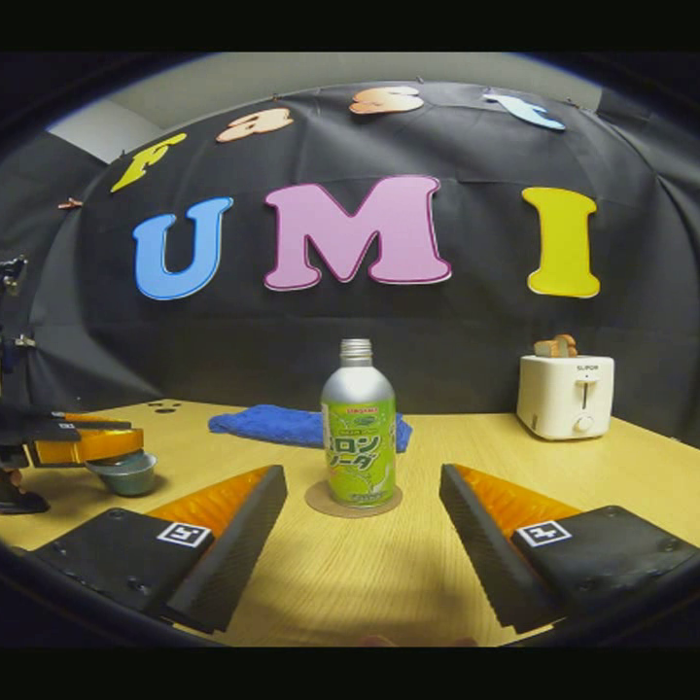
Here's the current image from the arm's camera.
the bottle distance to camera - 25.6 cm
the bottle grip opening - 6.6 cm
